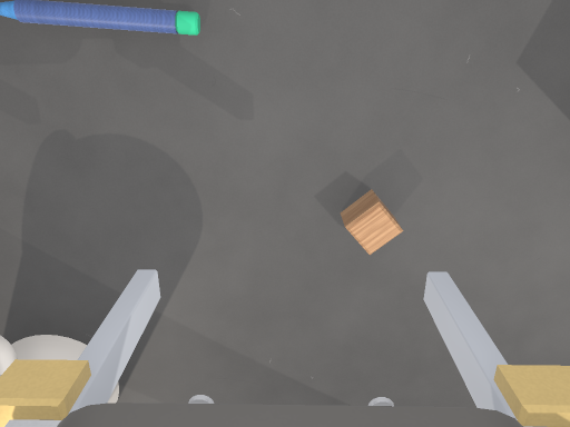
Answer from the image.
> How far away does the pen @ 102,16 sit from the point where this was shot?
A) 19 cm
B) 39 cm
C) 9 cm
A
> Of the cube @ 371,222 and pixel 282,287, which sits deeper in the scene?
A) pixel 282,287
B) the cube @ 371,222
A
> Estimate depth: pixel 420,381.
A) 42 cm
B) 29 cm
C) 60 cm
B
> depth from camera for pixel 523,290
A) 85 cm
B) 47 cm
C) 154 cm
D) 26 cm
D
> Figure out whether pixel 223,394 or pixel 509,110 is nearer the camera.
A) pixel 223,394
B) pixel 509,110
B
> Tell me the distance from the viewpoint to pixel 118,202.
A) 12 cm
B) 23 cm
B
